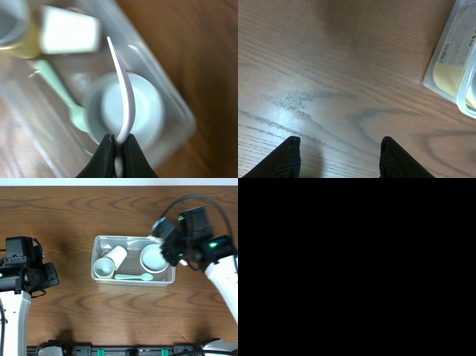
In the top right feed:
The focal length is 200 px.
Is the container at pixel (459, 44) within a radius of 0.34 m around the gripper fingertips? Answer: yes
